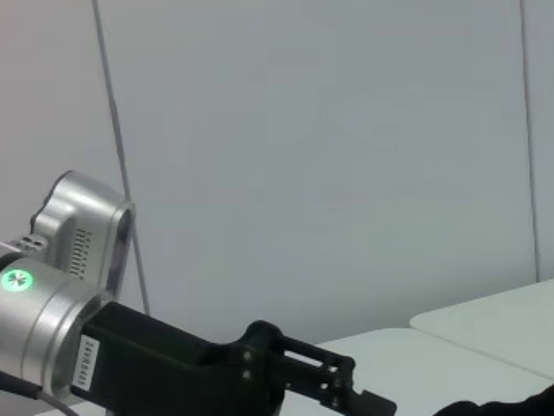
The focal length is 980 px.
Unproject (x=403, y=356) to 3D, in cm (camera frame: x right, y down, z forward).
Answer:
(10.0, 11.9, 77.4)

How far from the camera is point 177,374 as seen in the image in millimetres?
472

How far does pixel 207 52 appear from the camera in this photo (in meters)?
0.83

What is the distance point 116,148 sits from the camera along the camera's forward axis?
2.665ft

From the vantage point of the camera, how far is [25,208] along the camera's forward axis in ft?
2.61

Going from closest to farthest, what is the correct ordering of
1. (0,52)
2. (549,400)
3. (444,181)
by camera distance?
(549,400) < (0,52) < (444,181)

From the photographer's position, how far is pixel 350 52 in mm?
865

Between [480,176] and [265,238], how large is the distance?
220 millimetres

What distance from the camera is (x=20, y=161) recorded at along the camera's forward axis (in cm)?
79.1

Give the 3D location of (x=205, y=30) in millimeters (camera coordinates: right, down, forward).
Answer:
(-57, -144, 824)

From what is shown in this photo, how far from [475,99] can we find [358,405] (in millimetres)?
491

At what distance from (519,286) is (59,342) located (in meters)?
0.59

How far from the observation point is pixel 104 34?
2.624ft

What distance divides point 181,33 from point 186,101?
0.177 feet

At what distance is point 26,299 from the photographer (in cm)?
49.3

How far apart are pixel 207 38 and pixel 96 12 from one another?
88 mm

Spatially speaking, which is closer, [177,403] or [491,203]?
[177,403]

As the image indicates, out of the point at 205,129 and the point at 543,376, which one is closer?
the point at 543,376

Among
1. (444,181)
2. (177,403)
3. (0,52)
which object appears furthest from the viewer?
(444,181)

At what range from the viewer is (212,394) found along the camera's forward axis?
18.36 inches

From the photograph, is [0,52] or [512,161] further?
[512,161]

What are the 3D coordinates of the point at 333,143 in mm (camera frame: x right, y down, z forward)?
(50, -57, 872)

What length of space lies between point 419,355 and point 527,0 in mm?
364
